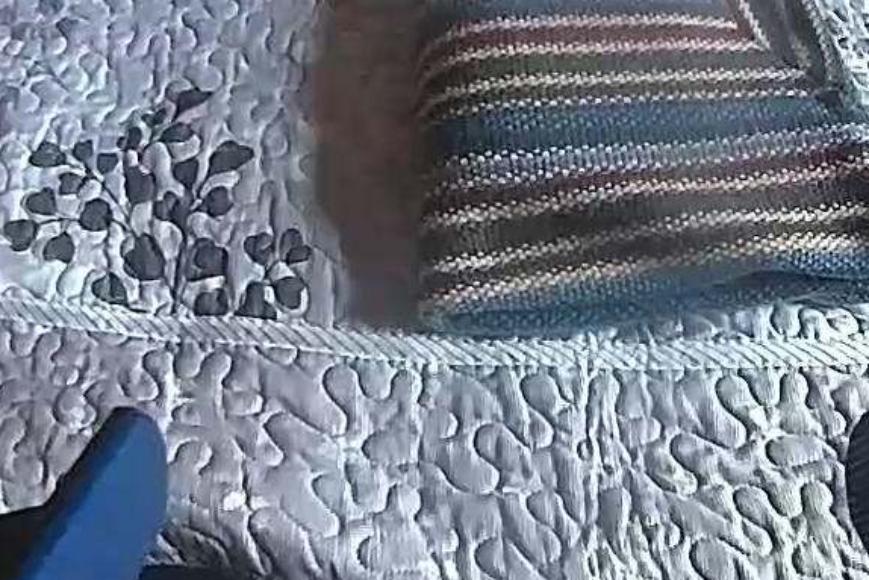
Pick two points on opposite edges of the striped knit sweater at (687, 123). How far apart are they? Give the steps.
Actual size ≈ 24.8 cm
Edges: (422, 127), (867, 121)
Apparent size = √((867 − 422)² + (127 − 121)²) = 445 px
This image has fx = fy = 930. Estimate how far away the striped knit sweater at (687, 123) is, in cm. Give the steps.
Distance from the camera = focal length × actual size / apparent size = 930 × 24.8 / 445 = 51.8 cm
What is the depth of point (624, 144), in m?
0.49
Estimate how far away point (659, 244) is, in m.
0.46
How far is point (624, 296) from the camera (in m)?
0.46
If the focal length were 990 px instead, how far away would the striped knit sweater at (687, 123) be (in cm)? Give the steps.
Distance from the camera = focal length × actual size / apparent size = 990 × 24.8 / 445 = 55.2 cm
